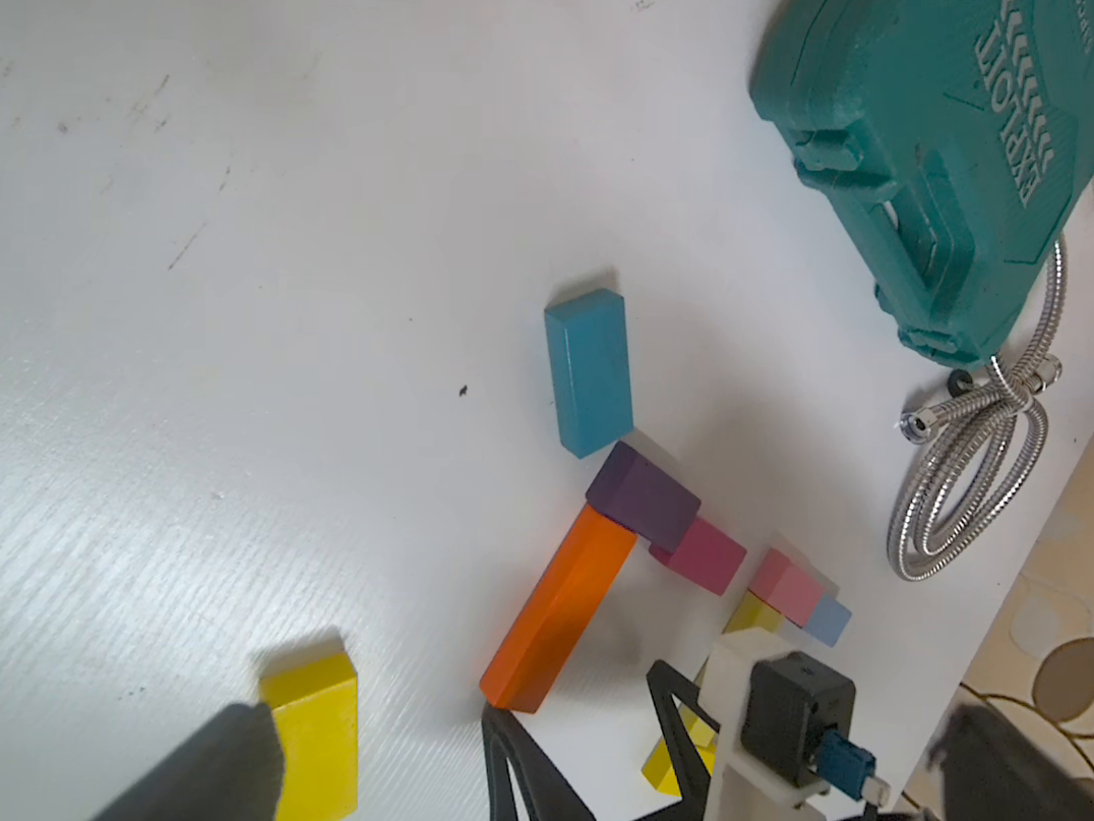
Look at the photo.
Q: how wide is the teal block at (588, 320), more than 0.53 inches?
A: No B: Yes
A: B: Yes
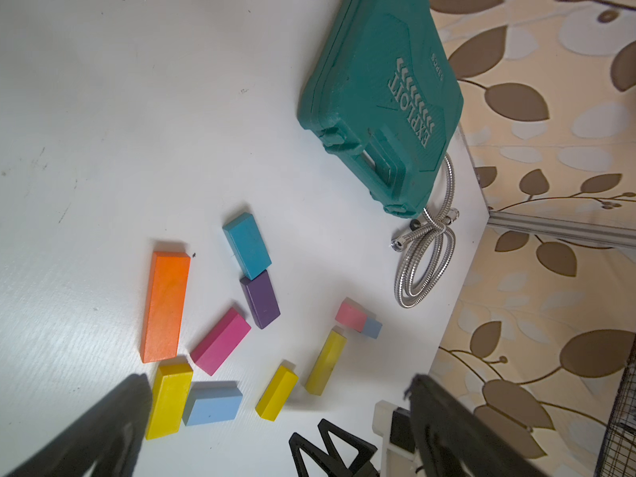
Q: how wide is the pink block at (226, 335), more than 2 inches?
A: No B: Yes
A: A: No
